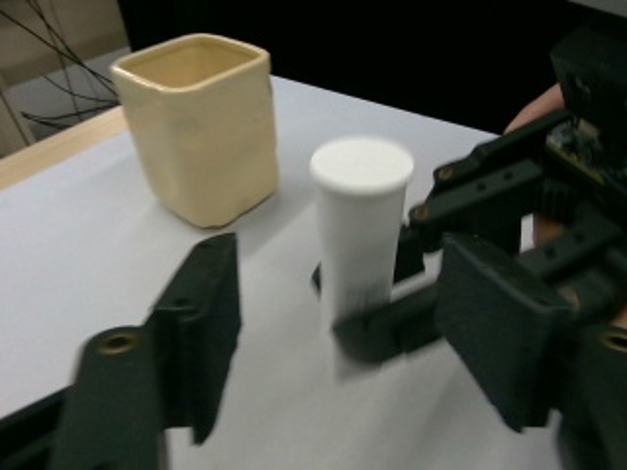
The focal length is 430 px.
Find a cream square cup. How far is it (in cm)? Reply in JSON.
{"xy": [198, 126], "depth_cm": 25.5}
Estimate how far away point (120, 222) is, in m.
0.331
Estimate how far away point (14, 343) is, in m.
0.251
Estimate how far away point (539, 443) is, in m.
0.200
